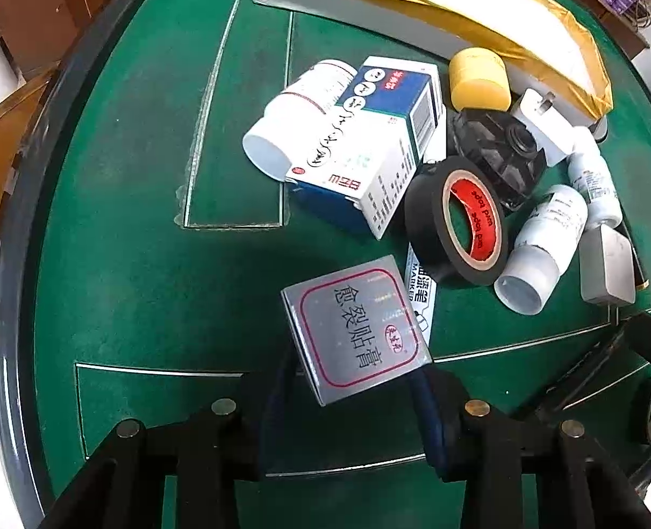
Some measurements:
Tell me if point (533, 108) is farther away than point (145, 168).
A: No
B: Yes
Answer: B
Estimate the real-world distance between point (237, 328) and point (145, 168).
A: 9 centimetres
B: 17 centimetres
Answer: A
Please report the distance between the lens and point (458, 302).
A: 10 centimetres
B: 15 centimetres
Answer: B
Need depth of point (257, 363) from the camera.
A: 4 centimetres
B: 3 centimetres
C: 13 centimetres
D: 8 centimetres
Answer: C
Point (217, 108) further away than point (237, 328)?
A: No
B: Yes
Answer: B
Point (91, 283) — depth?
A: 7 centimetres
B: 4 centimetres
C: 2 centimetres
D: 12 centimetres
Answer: D
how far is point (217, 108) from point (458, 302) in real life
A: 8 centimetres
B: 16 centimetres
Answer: B
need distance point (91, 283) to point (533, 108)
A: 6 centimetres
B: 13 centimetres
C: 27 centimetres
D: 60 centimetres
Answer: C
